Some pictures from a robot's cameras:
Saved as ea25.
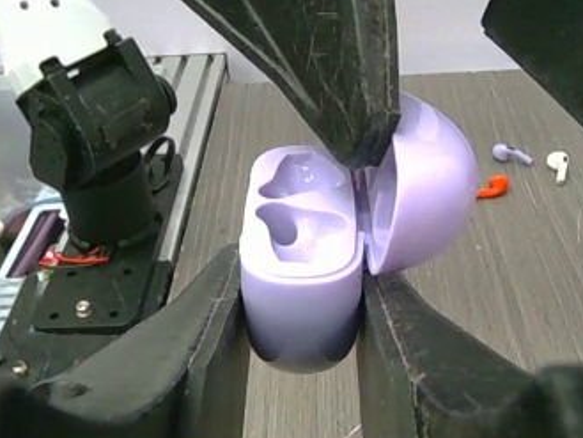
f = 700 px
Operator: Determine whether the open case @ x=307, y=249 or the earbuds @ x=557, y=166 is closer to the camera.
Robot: The open case
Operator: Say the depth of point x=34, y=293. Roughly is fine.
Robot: Approx. 48 centimeters
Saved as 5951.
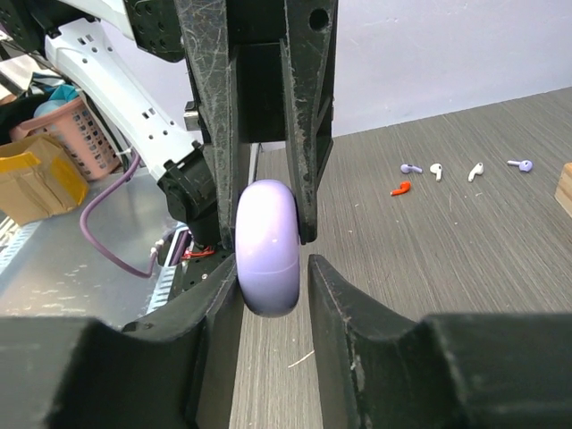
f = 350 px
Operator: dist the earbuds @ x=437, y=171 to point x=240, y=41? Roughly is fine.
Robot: Approx. 45 centimeters
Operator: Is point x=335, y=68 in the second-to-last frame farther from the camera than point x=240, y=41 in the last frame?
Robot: No
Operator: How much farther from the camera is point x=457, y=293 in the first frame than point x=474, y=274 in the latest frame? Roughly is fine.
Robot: 7 centimeters
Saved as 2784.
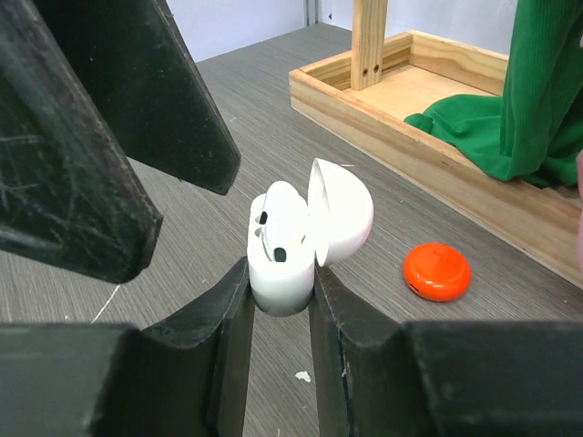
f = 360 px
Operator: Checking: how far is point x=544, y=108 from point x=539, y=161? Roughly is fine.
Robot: Approx. 5 centimeters
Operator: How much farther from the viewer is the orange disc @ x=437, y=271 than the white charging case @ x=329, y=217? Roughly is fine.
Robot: Approx. 16 centimeters
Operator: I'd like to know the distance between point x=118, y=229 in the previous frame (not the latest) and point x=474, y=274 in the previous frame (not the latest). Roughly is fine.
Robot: Approx. 57 centimeters
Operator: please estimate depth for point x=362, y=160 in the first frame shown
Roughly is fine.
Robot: Approx. 11 centimeters
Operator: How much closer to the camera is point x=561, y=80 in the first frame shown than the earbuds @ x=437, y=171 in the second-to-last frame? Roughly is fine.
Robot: 37 centimeters
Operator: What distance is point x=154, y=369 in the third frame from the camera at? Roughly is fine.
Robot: Approx. 5 centimeters
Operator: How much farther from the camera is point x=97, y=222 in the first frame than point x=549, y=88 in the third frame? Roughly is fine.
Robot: 27 centimeters
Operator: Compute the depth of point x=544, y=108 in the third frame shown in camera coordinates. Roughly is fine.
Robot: Approx. 23 centimeters
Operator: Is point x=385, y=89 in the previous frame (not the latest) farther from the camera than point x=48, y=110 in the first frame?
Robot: Yes
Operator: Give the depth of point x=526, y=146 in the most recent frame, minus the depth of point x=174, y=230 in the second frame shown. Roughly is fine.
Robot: -35 centimeters
